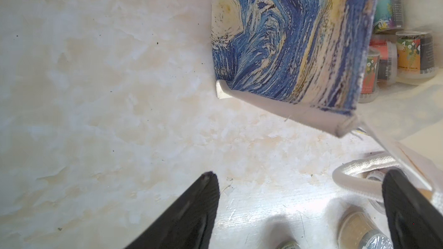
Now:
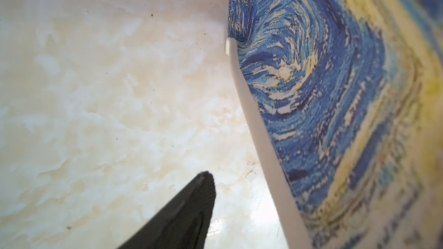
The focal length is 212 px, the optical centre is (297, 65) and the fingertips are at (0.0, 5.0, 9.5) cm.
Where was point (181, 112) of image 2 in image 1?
[174, 131]
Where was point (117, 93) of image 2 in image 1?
[118, 110]
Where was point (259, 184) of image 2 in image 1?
[234, 196]
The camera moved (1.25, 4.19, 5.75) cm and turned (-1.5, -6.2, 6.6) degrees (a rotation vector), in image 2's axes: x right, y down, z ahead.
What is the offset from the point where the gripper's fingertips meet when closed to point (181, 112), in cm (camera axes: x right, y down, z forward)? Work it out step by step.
Match in image 1: (174, 131)
Lens distortion: small
Without the rotation = (174, 131) rotated by (1.5, 6.2, -6.6) degrees = (211, 133)
Disparity in x = 211 - 181 = 30 px
Pixels from centre = 211 - 297 = -86 px
Depth = (focal length × move right - pixels from centre × move ahead) / disparity = (212 × 1.25 - (-86) × 5.75) / 30 = (265 - (-494.5)) / 30 = 759.5 / 30 = 25.3 cm
Right of the camera ≈ -13.8 cm
Down from the camera ≈ 5.3 cm
From the fingertips = (right, down, depth) - fingertips = (-13.8, 5.3, 25.3) - (0.0, 5.0, 9.5) = (-13.8, 0.3, 15.8) cm
Between the fingers? no
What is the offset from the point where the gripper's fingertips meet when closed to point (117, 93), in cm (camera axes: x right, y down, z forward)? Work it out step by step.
Match in image 1: (118, 110)
Lens distortion: small
Without the rotation = (118, 110) rotated by (1.5, 6.2, -6.6) degrees = (160, 118)
Disparity in x = 160 - 117 = 43 px
Pixels from centre = 160 - 297 = -137 px
Depth = (focal length × move right - pixels from centre × move ahead) / disparity = (212 × 1.25 - (-137) × 5.75) / 43 = (265 - (-787.75)) / 43 = 1052.75 / 43 = 24.5 cm
Right of the camera = (x - centre x) × depth / focal length = (117 - 297) × 24.5 / 212 = -20.8 cm
Down from the camera = (y - centre y) × depth / focal length = (93 - 65) × 24.5 / 212 = 3.2 cm
From the fingertips = (right, down, depth) - fingertips = (-20.8, 3.2, 24.5) - (0.0, 5.0, 9.5) = (-20.8, -1.8, 15.0) cm
Between the fingers? no
